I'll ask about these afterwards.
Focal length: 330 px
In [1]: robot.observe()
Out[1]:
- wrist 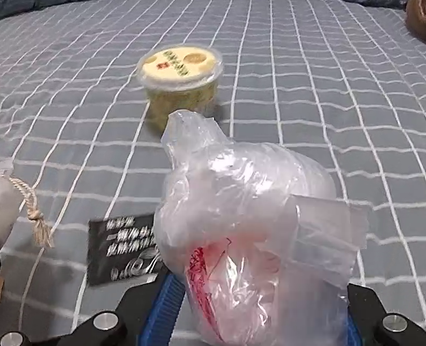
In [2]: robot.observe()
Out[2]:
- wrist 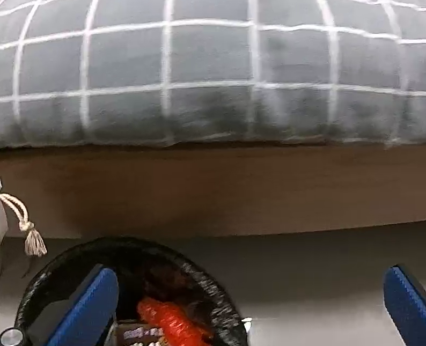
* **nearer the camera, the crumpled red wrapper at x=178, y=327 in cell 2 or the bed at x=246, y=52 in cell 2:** The bed
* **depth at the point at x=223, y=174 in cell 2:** 26.9 cm
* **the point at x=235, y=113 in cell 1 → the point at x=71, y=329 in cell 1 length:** 26.8 cm
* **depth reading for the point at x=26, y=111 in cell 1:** 39.5 cm
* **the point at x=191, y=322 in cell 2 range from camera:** 41.4 cm
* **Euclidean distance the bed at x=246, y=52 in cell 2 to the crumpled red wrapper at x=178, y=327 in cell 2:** 39.7 cm
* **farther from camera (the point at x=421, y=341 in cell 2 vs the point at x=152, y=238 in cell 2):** The point at x=152, y=238 in cell 2
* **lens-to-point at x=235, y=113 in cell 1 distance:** 35.9 cm
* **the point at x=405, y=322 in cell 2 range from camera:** 8.2 cm
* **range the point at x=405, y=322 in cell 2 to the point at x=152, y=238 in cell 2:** 33.7 cm
